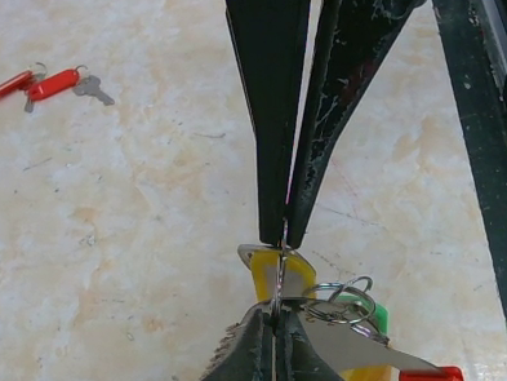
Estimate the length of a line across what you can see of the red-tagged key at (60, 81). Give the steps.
Physical size ≈ 5.1 cm
Edges: (27, 96), (79, 73)
Size in the image = √((79 − 27)² + (96 − 73)²) = 57 px
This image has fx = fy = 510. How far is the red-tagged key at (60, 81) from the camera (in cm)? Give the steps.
Depth = focal length × physical size ÷ size in the image = 510 × 5.1 ÷ 57 = 45.6 cm
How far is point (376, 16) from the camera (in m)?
0.10
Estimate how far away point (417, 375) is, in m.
0.17
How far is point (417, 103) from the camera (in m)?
0.38
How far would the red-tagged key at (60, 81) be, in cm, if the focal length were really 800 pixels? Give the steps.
Depth = focal length × physical size ÷ size in the image = 800 × 5.1 ÷ 57 = 71.6 cm
